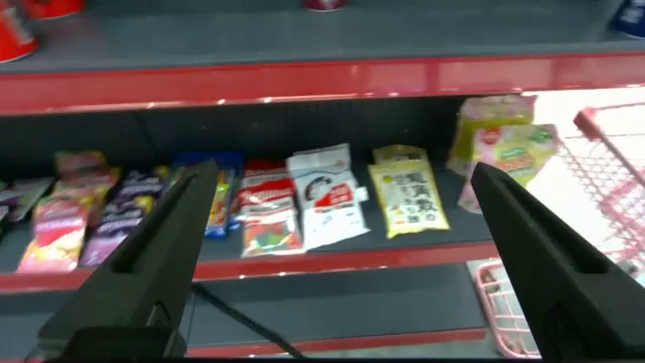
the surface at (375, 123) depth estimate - 79.1 cm
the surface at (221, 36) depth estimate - 39.1 cm
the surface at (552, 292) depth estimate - 8.0 cm
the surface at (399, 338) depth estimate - 95.8 cm
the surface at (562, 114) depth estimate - 72.8 cm
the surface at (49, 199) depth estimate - 70.5 cm
